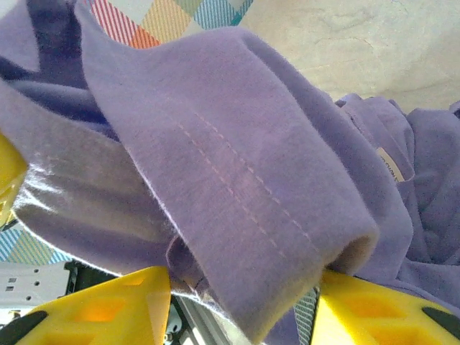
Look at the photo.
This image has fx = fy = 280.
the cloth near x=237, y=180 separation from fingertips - 4.1 cm
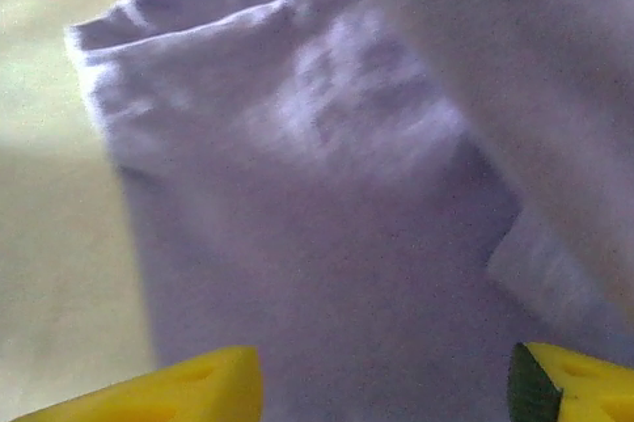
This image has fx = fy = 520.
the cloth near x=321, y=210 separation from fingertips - 6.6 cm
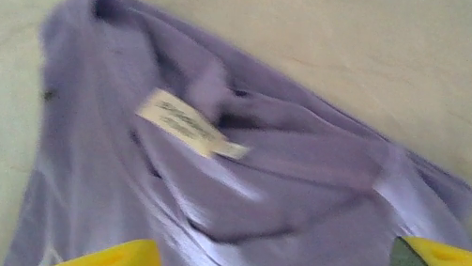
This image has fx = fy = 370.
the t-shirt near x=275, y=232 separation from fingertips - 8.4 cm
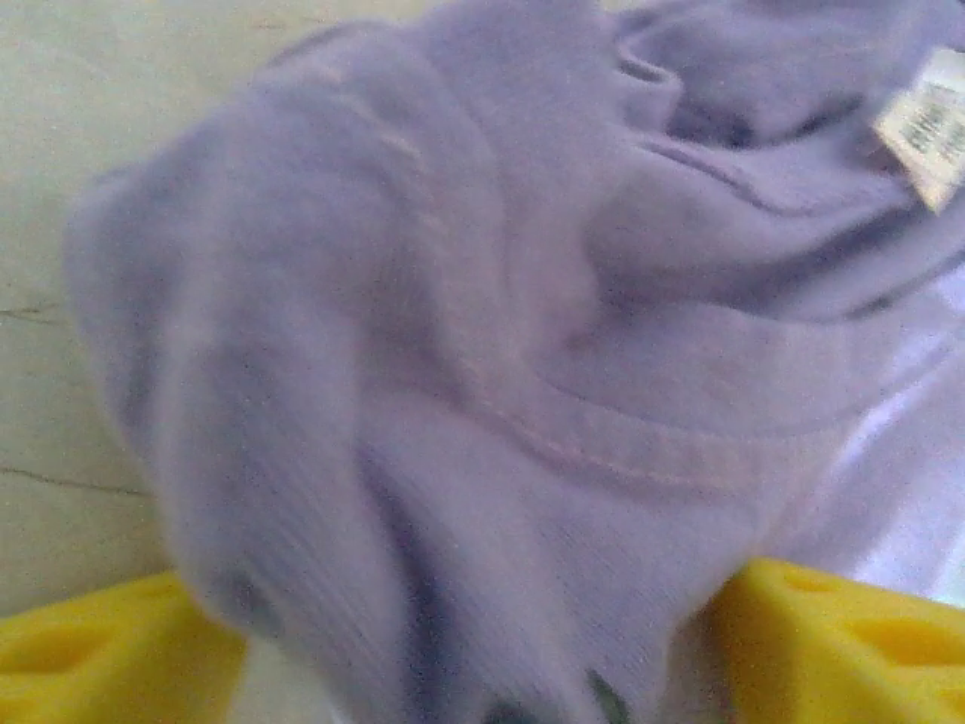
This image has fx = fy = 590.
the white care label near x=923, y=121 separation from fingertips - 10.3 cm
